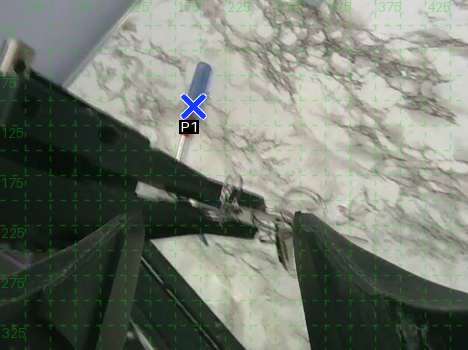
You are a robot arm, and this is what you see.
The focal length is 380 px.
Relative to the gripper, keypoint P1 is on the left.
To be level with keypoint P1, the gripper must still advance 36.8 cm.
